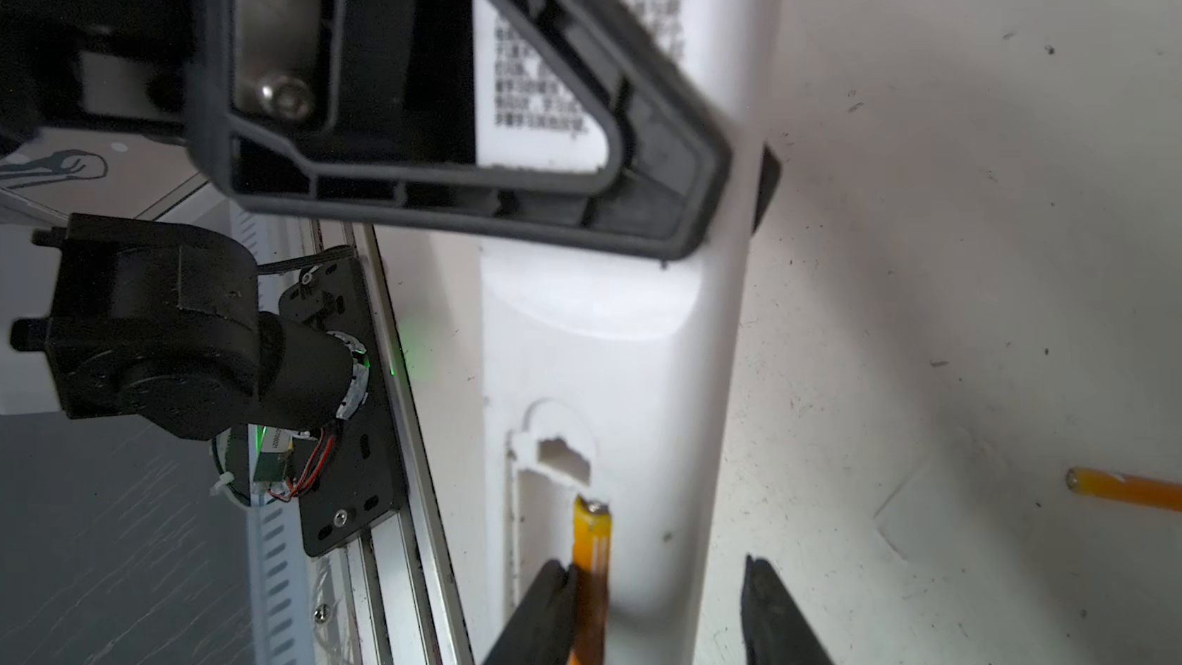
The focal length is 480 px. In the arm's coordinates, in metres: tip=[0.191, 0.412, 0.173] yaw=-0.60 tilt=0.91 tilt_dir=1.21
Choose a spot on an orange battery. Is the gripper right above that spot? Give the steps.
Orange battery: at (591, 513)
Spot straight below the gripper: (652, 582)
Gap right in the picture ≈ -0.007 m
Gap up in the picture ≈ 0.011 m
Picture right, in the arm's axes = (cos(yaw), sin(yaw)) = (cos(-0.60), sin(-0.60)) = (0.825, -0.565)
Picture up, in the arm's axes = (-sin(yaw), cos(yaw)) = (0.565, 0.825)
Move = gap right × picture right + gap up × picture up = -0.007 × (0.825, -0.565) + 0.011 × (0.565, 0.825) = (0.000, 0.013) m
Target = tip + move = (0.191, 0.412) + (0.000, 0.013) = (0.191, 0.425) m
Distance to move = √(0.000² + 0.013²) = 0.013 m
Lined up (within 0.02 m)? 0.013 < 0.02, so yes
